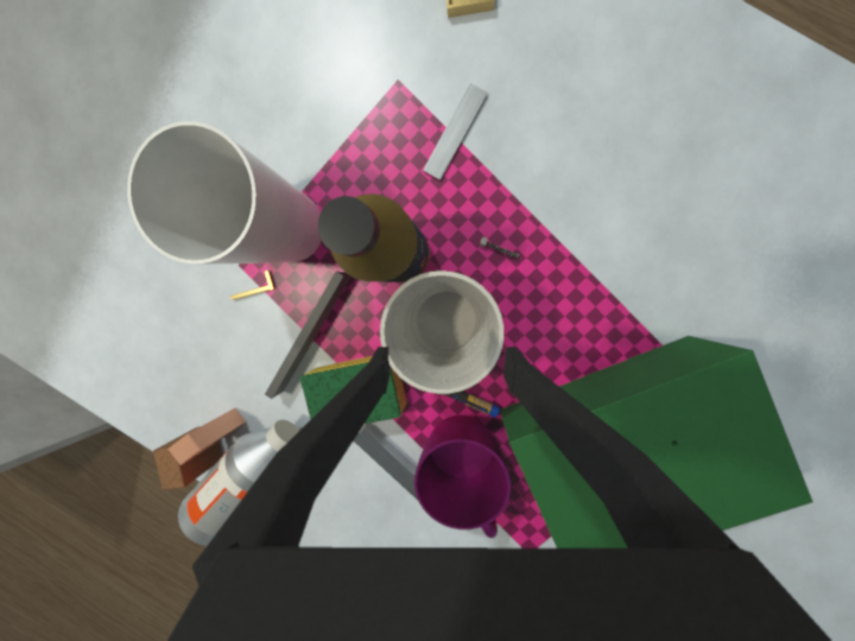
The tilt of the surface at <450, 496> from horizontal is 85 deg.
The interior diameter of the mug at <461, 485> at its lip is 0.076 metres.
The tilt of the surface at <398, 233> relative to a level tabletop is 64 deg.
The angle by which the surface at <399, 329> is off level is 81 deg.
